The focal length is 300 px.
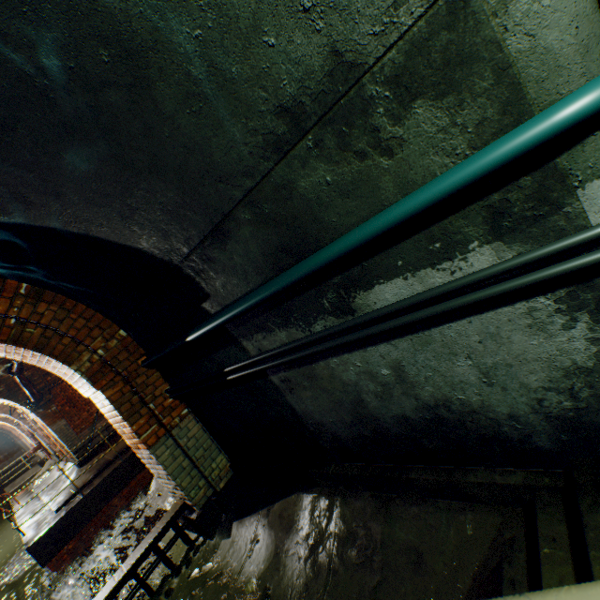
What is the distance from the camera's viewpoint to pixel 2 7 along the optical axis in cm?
131

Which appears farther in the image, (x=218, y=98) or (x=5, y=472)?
(x=5, y=472)

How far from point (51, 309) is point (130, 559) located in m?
3.21

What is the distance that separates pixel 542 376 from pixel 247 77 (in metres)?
2.22

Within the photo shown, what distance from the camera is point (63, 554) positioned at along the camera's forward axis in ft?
27.3

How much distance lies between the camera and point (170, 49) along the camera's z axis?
143 centimetres

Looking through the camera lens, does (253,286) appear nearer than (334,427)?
Yes

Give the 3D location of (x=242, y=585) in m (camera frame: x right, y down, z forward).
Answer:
(-0.61, 3.02, 3.18)

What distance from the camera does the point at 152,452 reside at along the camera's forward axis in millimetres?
3936

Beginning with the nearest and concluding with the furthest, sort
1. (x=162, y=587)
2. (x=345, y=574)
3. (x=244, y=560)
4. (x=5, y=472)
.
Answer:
(x=345, y=574)
(x=244, y=560)
(x=162, y=587)
(x=5, y=472)

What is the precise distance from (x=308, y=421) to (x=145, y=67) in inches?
116

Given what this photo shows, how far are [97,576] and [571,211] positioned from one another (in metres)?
13.1

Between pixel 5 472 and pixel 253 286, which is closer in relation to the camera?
pixel 253 286

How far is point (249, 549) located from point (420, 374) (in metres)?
3.10

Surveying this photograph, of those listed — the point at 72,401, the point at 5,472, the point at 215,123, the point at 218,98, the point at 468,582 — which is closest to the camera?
the point at 218,98

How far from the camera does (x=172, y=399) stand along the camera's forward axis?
4.18 metres

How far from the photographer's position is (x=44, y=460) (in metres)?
17.6

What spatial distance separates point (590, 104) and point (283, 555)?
4.10m

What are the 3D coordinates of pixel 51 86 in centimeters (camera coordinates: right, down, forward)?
(-133, -114, 161)

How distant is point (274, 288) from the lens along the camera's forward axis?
2148mm

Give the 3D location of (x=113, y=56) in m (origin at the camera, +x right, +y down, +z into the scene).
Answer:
(-0.92, -1.20, 1.48)

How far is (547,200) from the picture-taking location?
4.25 feet

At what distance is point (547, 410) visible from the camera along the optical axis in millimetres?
1743
